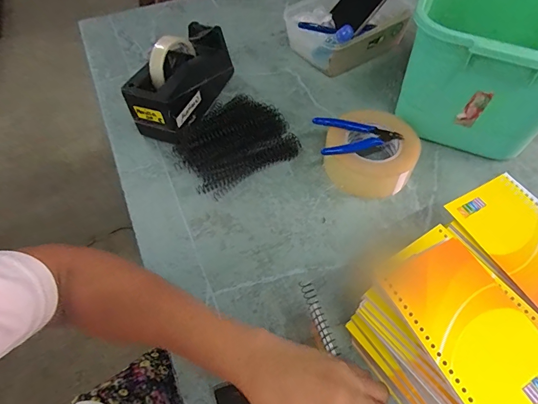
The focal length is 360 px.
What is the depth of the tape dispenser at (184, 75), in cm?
58.1
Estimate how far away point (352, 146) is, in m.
0.505
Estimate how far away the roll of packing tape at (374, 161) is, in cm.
52.7
